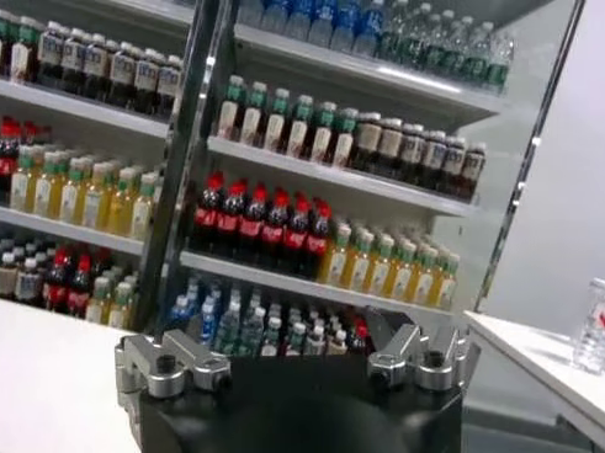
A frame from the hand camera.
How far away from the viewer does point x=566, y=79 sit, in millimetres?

1909 millimetres

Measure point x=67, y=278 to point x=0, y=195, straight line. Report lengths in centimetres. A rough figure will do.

32 centimetres

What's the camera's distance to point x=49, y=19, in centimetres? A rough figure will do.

131 centimetres

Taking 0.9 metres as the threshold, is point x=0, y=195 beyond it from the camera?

Yes

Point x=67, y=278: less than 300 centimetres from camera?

Yes

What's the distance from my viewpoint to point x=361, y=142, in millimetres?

1274 millimetres

